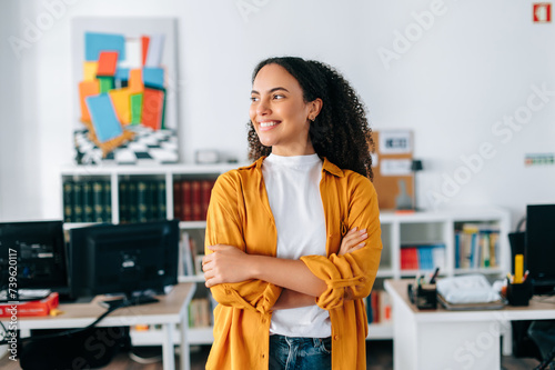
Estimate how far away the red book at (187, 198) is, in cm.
357.4
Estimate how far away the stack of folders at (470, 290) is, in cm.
206.6
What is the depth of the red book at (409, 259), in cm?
361.7
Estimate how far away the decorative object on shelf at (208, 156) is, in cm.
367.0
